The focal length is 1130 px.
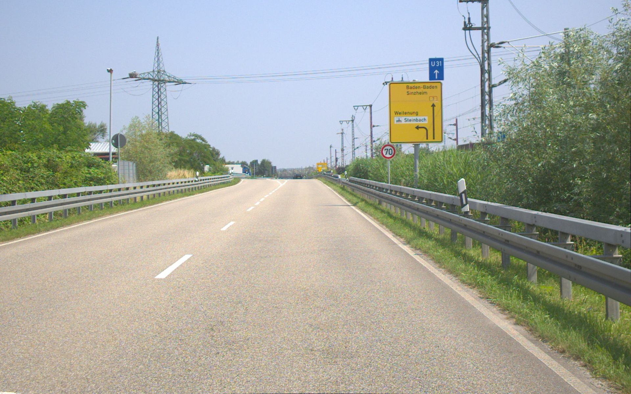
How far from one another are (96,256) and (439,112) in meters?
27.6

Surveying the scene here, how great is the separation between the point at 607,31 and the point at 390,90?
21306 mm

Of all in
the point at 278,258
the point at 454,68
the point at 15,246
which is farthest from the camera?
the point at 454,68

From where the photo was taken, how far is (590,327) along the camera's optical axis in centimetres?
966

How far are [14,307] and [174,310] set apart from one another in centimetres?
171

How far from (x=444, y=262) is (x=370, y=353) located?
788 cm

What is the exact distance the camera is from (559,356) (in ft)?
29.0

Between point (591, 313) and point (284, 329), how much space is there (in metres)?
2.96

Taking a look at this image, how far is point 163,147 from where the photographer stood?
215 feet

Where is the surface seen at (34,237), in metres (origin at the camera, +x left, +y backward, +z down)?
(5.51, -22.24, 0.88)

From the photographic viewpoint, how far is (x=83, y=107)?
4299cm

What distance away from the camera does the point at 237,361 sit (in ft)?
28.1

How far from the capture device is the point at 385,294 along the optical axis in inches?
512

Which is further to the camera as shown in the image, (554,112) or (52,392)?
(554,112)

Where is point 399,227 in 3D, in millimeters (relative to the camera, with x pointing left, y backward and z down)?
(-1967, -25783, 789)

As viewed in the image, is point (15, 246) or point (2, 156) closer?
point (15, 246)

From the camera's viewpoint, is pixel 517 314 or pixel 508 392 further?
pixel 517 314

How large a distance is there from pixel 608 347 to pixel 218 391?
301cm

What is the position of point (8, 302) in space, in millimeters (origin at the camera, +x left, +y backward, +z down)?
(3297, -12166, 1181)

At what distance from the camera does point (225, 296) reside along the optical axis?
12753mm

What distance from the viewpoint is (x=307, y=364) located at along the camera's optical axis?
852 centimetres

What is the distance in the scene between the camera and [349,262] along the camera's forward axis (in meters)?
17.0

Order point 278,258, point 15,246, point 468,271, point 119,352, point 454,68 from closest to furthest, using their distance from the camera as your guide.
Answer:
point 119,352
point 468,271
point 278,258
point 15,246
point 454,68
